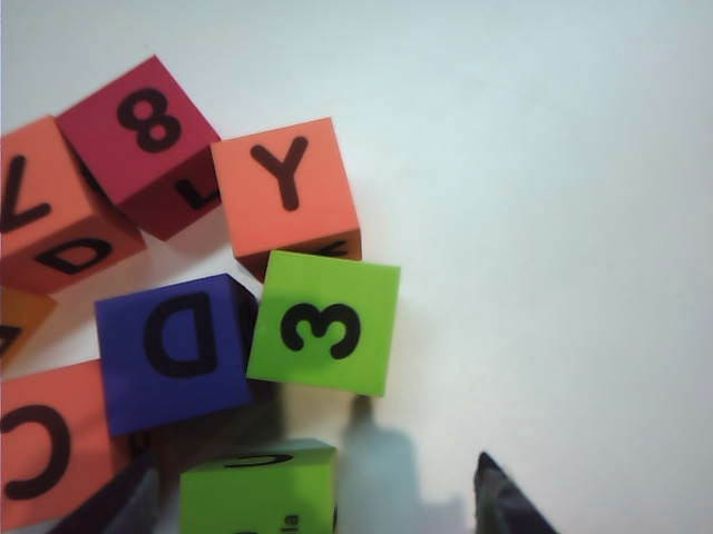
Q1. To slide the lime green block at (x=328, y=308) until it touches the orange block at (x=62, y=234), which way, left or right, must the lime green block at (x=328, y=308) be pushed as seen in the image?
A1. left

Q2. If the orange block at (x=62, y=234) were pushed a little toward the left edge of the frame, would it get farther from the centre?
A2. yes

